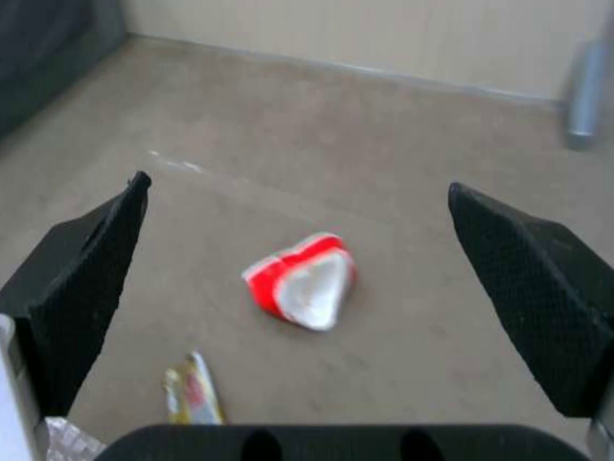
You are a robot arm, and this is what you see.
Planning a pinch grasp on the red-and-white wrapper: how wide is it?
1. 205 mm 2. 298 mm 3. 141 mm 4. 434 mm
3. 141 mm
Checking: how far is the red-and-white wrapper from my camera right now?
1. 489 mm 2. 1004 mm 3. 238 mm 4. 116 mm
1. 489 mm
